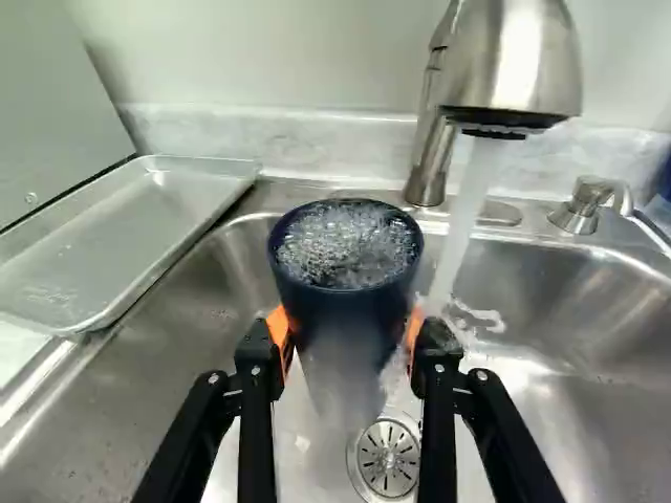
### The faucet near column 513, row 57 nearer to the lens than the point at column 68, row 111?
Yes.

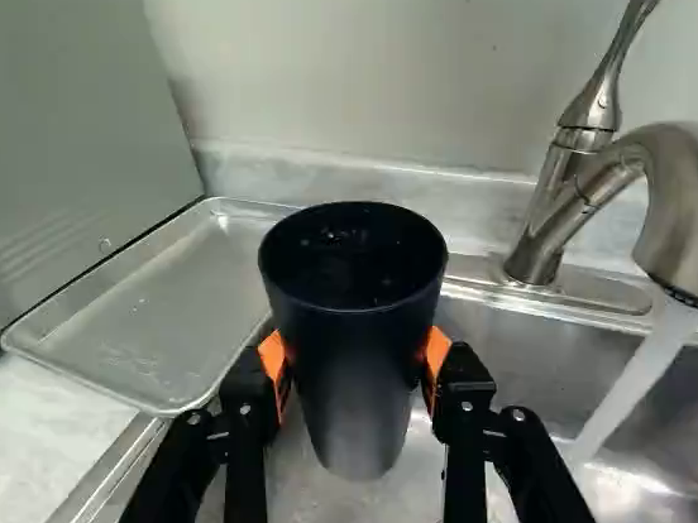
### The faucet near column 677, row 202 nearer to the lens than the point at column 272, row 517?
Yes.

